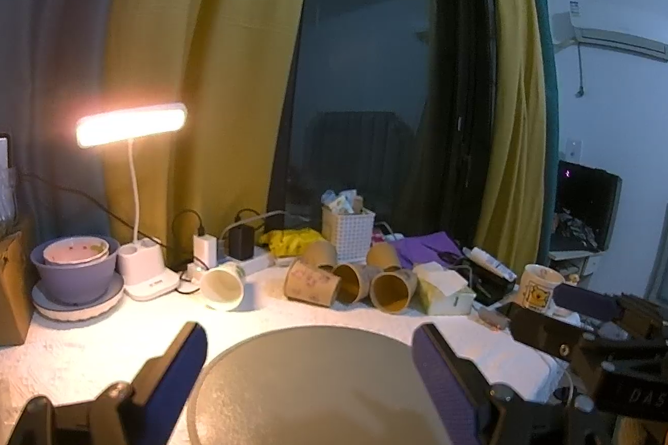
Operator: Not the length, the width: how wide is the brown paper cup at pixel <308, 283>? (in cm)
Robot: approx. 6 centimetres
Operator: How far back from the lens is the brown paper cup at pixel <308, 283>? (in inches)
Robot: approx. 20 inches
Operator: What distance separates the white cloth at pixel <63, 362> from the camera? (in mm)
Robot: approx. 289 millimetres
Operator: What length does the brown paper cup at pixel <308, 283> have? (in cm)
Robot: approx. 9 centimetres
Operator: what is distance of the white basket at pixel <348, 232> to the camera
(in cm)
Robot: approx. 70 centimetres
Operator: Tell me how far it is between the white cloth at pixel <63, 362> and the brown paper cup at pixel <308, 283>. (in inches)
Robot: approx. 16 inches
